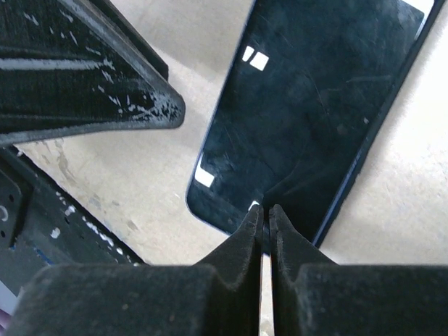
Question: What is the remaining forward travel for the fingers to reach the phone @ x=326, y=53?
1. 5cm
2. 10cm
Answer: 1. 5cm

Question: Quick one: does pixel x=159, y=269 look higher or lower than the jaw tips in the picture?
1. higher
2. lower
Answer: 2. lower

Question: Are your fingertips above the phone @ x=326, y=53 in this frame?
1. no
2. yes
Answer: 1. no

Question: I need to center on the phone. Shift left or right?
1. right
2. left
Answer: 1. right

